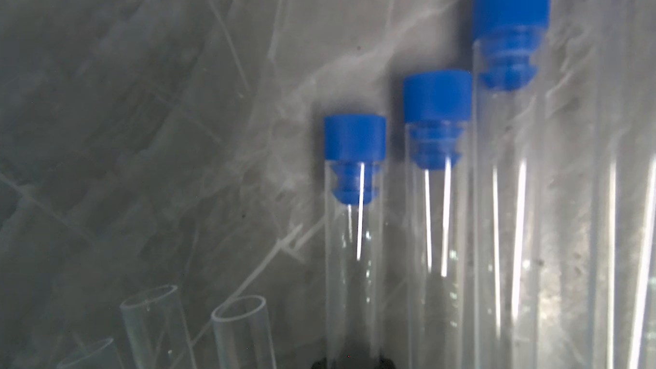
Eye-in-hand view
1. Grasp planning: width of the blue stopper seen at (437, 92)? [centimeters]
1.5
2. The blue stopper seen at (437, 92) length? [centimeters]
2.3
3. If I'm looking through this camera, how far away is the test tube seen at (356, 134)? [centimeters]
8.0
